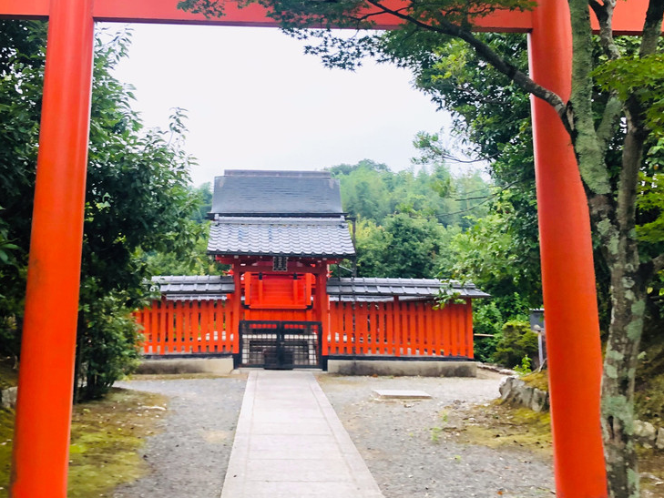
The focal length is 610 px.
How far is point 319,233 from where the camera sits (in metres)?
14.7

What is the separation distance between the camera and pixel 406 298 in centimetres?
1355

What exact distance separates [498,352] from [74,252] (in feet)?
44.5

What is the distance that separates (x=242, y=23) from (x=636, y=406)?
5146mm

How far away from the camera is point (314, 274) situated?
1431cm

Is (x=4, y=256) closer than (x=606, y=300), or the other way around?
(x=4, y=256)

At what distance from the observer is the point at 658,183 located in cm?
329

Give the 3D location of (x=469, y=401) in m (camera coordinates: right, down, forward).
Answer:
(2.15, 2.38, 9.97)

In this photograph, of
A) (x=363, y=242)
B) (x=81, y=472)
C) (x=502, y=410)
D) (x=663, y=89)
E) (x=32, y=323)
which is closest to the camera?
(x=663, y=89)

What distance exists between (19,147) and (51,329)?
62.3 inches

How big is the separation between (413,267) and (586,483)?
21752mm

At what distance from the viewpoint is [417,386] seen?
464 inches

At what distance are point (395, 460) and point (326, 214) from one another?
10.8 meters

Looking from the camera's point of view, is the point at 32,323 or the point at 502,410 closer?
the point at 32,323

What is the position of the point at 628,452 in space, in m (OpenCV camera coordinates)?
(1.25, 0.86, 2.75)

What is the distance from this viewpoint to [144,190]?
541 centimetres

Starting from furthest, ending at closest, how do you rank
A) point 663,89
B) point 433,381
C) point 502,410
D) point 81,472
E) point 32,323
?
point 433,381, point 502,410, point 81,472, point 32,323, point 663,89

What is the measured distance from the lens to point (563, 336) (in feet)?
13.0

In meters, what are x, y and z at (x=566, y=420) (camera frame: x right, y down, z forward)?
(1.43, 1.04, 3.94)

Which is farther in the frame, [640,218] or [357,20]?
[640,218]

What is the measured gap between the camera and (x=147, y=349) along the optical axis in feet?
42.9

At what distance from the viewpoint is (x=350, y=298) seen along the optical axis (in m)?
13.7

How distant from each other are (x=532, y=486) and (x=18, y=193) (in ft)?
15.8
